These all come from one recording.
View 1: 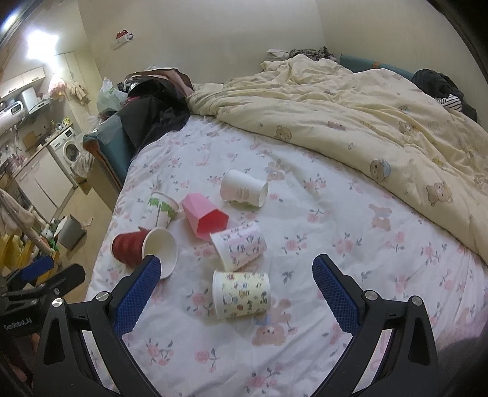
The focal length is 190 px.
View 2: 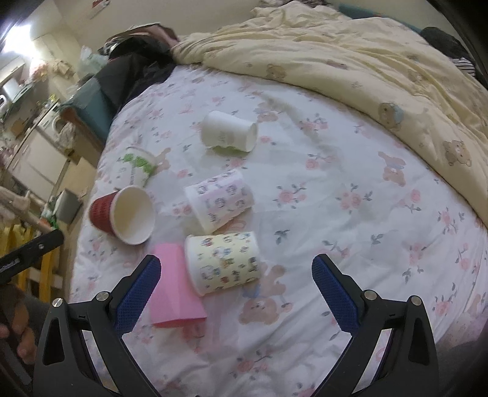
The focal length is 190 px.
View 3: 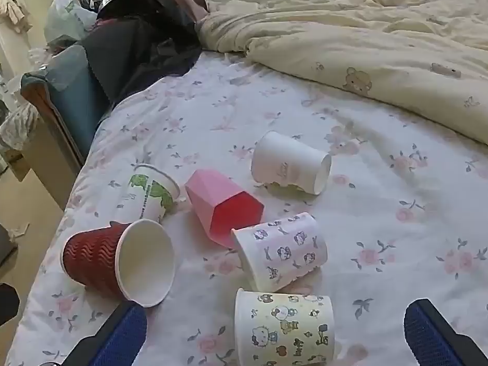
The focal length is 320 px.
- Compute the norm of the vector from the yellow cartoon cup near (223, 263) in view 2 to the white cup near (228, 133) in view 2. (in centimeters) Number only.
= 20.3
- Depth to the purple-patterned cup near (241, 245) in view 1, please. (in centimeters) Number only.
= 26.3
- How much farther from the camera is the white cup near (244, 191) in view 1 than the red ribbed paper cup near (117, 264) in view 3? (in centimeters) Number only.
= 10.4
